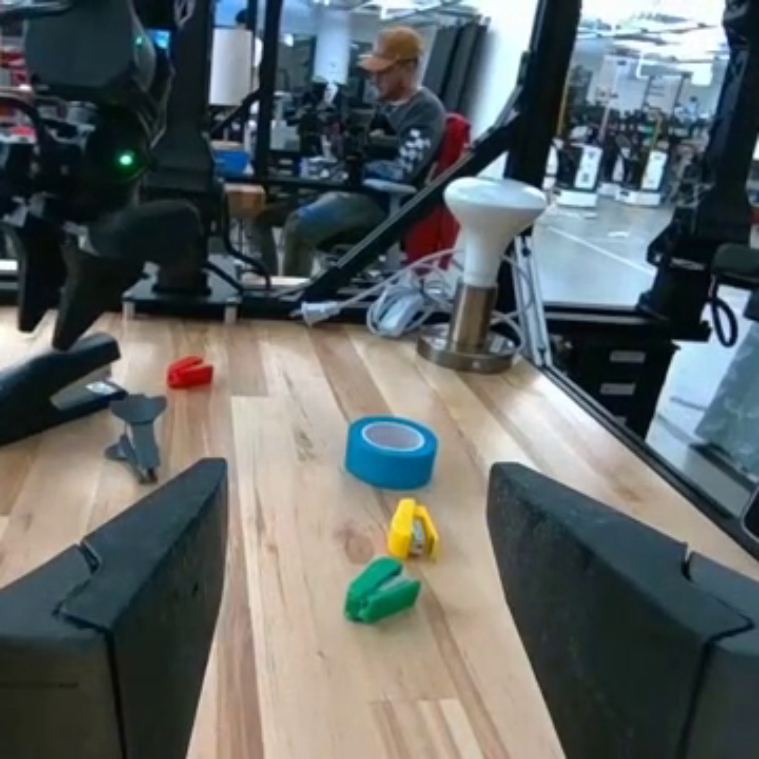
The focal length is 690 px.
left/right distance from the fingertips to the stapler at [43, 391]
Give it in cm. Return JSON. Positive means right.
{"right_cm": -18.9}
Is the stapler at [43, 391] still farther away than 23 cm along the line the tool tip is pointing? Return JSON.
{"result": true}
